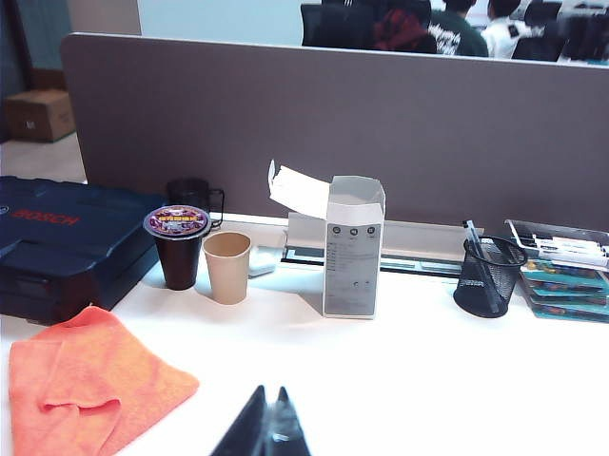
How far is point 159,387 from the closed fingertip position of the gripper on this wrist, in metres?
0.465

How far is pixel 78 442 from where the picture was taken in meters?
0.436

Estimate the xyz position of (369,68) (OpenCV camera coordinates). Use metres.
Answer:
(0.095, -0.267, 0.719)

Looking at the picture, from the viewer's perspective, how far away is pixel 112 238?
649mm

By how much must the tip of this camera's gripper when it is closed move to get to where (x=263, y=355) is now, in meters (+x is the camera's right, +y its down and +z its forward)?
(-0.056, 0.130, 0.478)

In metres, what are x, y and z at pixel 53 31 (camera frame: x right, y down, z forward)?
(-2.330, -1.780, 3.894)

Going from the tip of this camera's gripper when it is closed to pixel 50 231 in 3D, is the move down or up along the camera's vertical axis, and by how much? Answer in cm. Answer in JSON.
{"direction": "up", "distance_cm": 3.5}

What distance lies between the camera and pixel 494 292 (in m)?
0.655

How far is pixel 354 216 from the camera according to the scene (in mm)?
561

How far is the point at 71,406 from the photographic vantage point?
47.2 cm

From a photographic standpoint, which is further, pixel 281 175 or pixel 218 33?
pixel 218 33

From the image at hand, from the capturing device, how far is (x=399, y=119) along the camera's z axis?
755mm

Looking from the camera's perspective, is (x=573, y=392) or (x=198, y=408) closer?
(x=198, y=408)

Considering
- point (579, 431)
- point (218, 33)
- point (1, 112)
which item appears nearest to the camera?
point (579, 431)

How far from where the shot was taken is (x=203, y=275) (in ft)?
2.380

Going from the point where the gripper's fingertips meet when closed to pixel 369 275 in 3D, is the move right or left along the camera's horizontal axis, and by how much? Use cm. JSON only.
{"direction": "right", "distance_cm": 8.9}

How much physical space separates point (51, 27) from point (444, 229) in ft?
14.382

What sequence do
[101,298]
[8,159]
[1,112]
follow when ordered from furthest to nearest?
[1,112] > [8,159] > [101,298]

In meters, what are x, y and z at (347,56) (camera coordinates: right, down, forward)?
(0.058, -0.285, 0.714)

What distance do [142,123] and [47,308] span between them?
1.234ft

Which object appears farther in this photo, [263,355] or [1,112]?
[1,112]

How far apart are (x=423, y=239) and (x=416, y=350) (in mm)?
285

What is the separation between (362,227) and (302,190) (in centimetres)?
11.1

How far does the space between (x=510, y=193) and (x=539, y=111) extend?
0.151m

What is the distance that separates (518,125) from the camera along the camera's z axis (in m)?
0.739

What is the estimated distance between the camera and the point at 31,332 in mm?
589

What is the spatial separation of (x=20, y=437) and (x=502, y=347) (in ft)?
1.937
